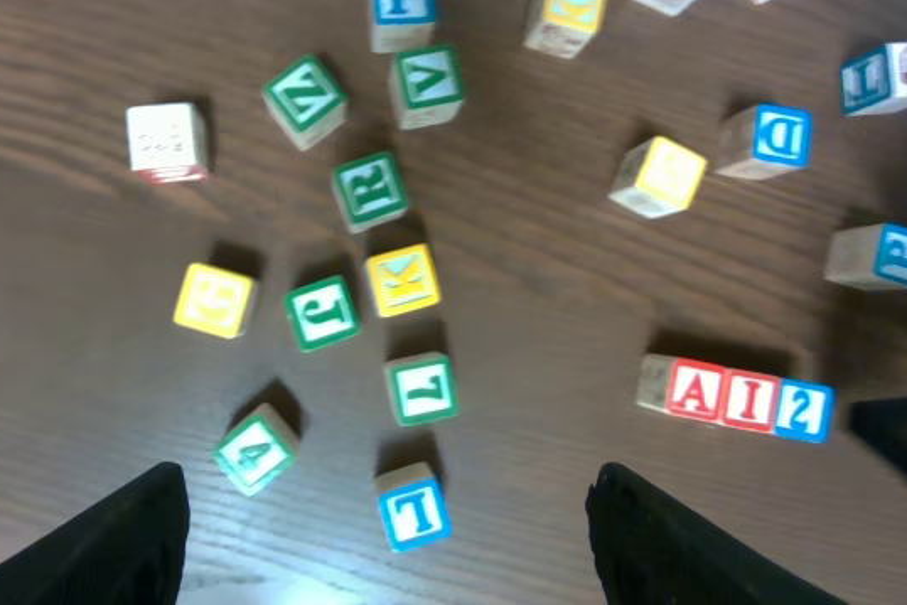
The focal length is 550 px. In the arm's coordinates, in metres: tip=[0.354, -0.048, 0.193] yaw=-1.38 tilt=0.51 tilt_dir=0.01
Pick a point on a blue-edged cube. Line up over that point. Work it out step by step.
Blue-edged cube: pixel (764, 150)
Going straight down, the gripper lands at: (344, 381)
Error right in the image ≈ 0.217 m
Error up in the image ≈ 0.124 m
Image right, in the arm's axes = (cos(yaw), sin(yaw)) = (cos(-1.38), sin(-1.38)) = (0.190, -0.982)
Image up, in the arm's axes = (-sin(yaw), cos(yaw)) = (0.982, 0.190)
Move = error right × image right + error up × image up = 0.217 × (0.190, -0.982) + 0.124 × (0.982, 0.190) = (0.163, -0.190) m
Goal = tip + move = (0.354, -0.048) + (0.163, -0.190) = (0.517, -0.238) m
Distance to move = √(0.163² + (-0.190)²) = 0.250 m
Lined up before the move (within 0.02 m)? 0.250 ≥ 0.02, so no
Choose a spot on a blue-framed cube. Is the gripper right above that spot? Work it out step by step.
Blue-framed cube: pixel (806, 400)
Going straight down, the gripper lands at: (344, 381)
Error right in the image ≈ 0.240 m
Error up in the image ≈ -0.007 m
Image right, in the arm's axes = (cos(yaw), sin(yaw)) = (cos(-1.38), sin(-1.38)) = (0.190, -0.982)
Image up, in the arm's axes = (-sin(yaw), cos(yaw)) = (0.982, 0.190)
Move = error right × image right + error up × image up = 0.240 × (0.190, -0.982) + (-0.007) × (0.982, 0.190) = (0.039, -0.237) m
Goal = tip + move = (0.354, -0.048) + (0.039, -0.237) = (0.393, -0.285) m
Distance to move = √(0.039² + (-0.237)²) = 0.240 m
Lined up (within 0.02 m)? 0.240 ≥ 0.02, so no
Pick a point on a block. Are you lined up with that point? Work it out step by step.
Block: pixel (304, 96)
Going straight down, the gripper lands at: (344, 381)
Error right in the image ≈ -0.023 m
Error up in the image ≈ 0.141 m
Image right, in the arm's axes = (cos(yaw), sin(yaw)) = (cos(-1.38), sin(-1.38)) = (0.190, -0.982)
Image up, in the arm's axes = (-sin(yaw), cos(yaw)) = (0.982, 0.190)
Move = error right × image right + error up × image up = -0.023 × (0.190, -0.982) + 0.141 × (0.982, 0.190) = (0.134, 0.049) m
Goal = tip + move = (0.354, -0.048) + (0.134, 0.049) = (0.488, 0.001) m
Distance to move = √(0.134² + 0.049²) = 0.143 m
Lined up (within 0.02 m)? 0.143 ≥ 0.02, so no
